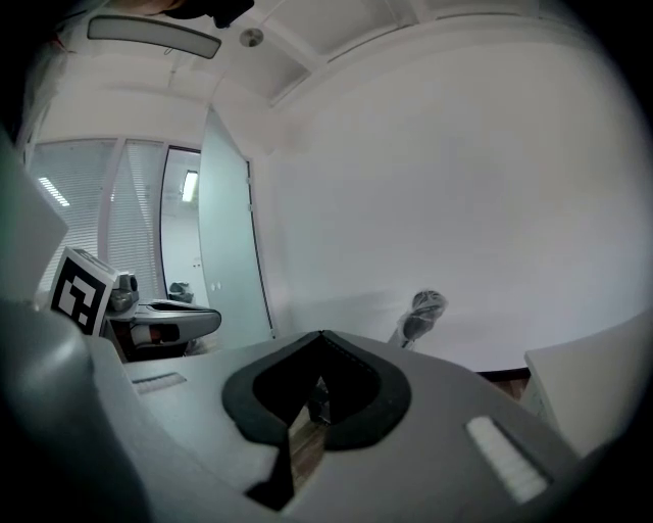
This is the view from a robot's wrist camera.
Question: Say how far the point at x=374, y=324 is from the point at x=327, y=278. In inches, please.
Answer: About 20.3 in

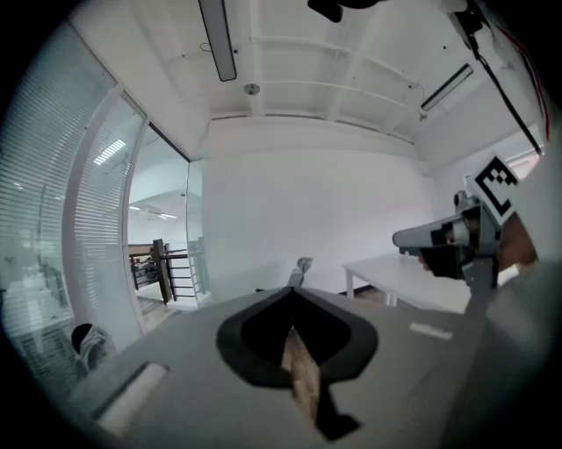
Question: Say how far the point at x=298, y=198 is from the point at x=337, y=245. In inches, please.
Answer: About 33.7 in

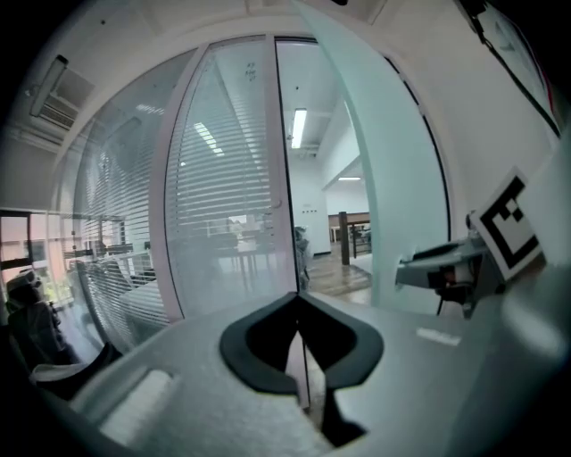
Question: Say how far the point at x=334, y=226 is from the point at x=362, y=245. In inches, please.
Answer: About 41.8 in

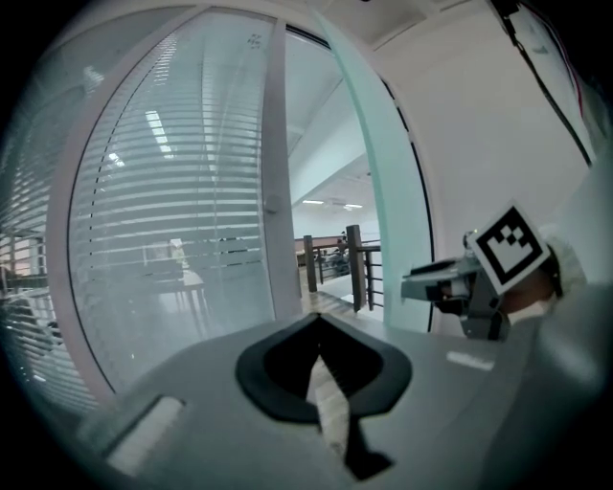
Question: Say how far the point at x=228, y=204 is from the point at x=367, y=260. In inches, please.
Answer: About 67.6 in

